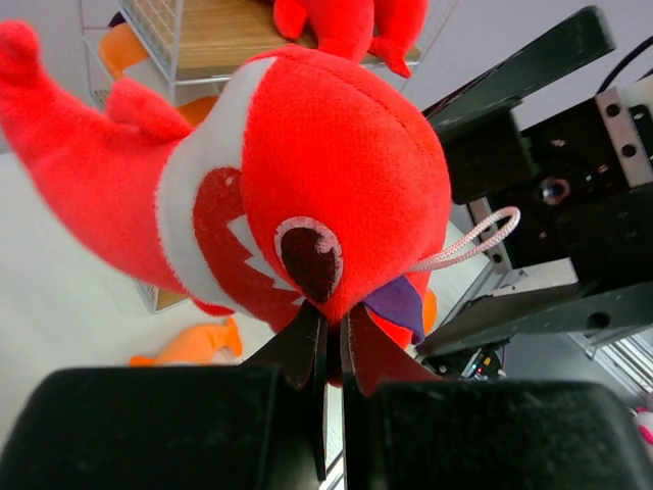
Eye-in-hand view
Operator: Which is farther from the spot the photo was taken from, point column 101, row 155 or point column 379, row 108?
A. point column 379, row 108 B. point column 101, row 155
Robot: B. point column 101, row 155
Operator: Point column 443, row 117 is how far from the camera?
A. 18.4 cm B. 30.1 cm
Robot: A. 18.4 cm
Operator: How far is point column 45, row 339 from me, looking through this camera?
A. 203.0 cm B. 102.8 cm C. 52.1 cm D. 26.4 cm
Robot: C. 52.1 cm
